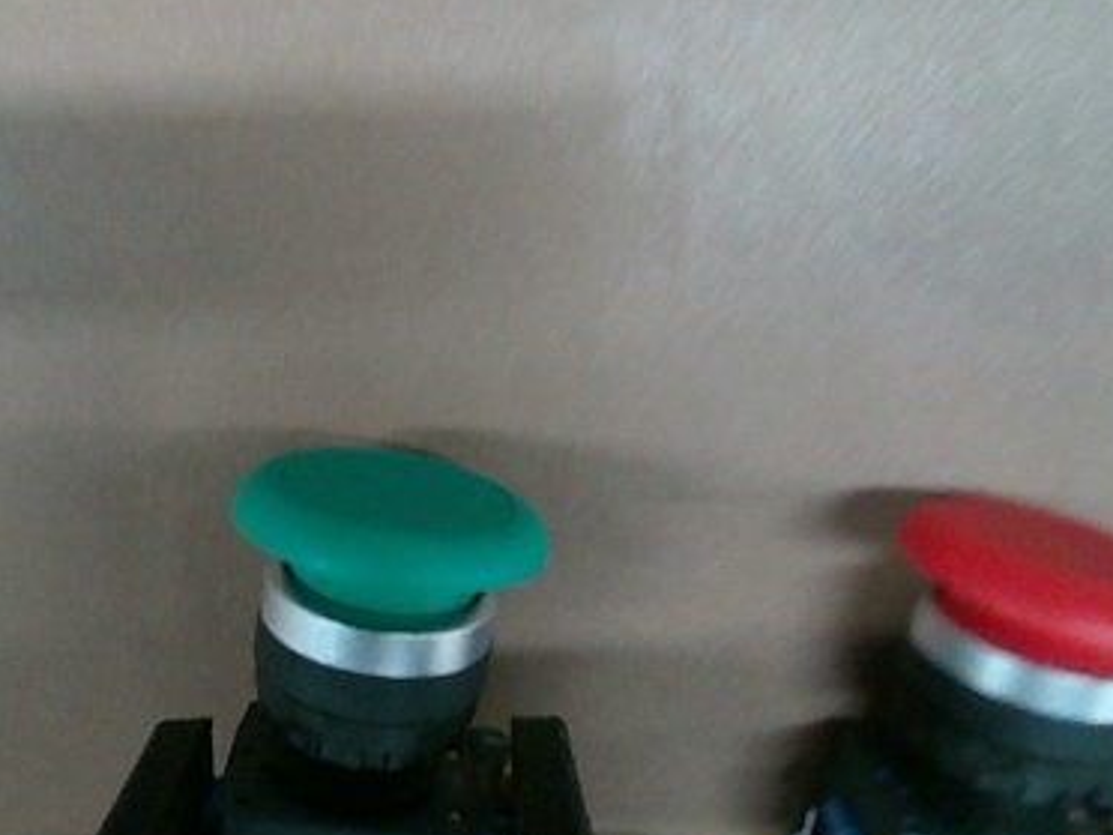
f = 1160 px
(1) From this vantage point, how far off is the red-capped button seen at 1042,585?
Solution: Approximately 5.5 inches.
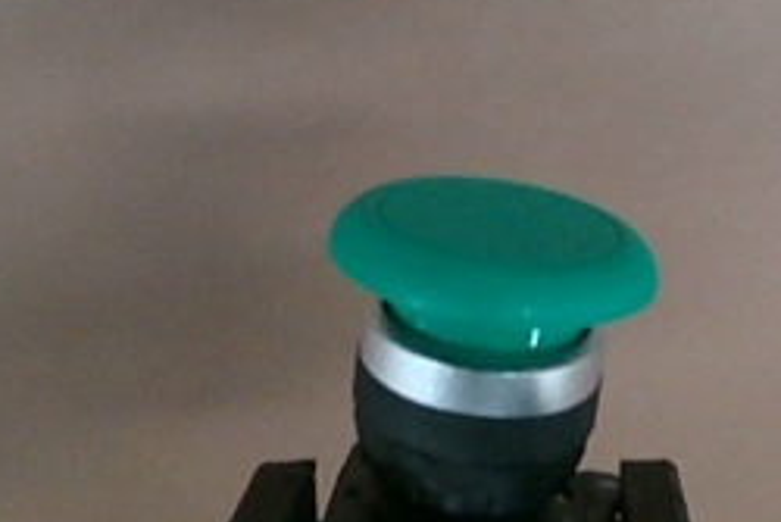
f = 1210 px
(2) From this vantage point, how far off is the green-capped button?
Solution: Approximately 5.1 inches.
